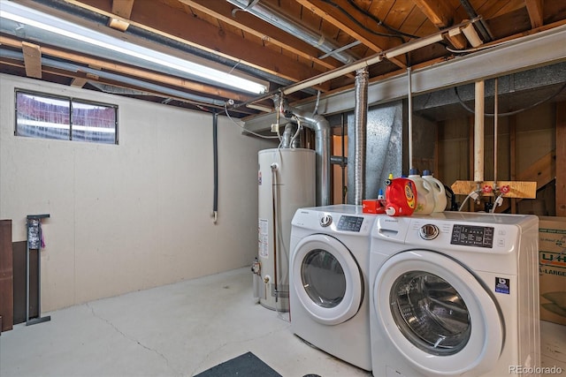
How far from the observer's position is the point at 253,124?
4.00 m

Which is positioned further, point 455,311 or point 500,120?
point 500,120

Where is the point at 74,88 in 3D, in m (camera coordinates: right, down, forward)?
(-2.09, -1.00, 2.85)

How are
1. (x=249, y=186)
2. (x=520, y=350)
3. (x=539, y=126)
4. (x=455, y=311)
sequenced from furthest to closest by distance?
(x=249, y=186) > (x=539, y=126) > (x=455, y=311) > (x=520, y=350)

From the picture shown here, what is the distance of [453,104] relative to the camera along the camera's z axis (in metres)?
2.46

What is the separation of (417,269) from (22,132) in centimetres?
344

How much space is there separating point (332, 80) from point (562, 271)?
2675 millimetres

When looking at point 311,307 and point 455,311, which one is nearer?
point 455,311

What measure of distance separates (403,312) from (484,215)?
78 centimetres

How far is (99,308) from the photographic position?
2.78 m

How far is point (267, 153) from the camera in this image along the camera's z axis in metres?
2.84

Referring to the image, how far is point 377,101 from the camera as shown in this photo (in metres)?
2.64

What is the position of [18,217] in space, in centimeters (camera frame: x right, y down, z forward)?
(-240, 26, 258)

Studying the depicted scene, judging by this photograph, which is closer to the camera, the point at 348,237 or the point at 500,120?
the point at 348,237

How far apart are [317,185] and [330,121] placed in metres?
0.89

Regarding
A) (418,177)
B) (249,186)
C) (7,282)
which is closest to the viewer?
(418,177)

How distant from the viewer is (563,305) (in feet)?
7.88

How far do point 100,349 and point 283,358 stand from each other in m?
1.37

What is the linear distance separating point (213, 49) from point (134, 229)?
223cm

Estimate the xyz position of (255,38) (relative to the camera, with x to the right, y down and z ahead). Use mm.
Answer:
(-226, -1220, 2303)

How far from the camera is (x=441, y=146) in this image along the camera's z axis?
3.46 metres

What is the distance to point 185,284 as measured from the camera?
3473 millimetres

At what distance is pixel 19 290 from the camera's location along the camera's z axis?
2562mm
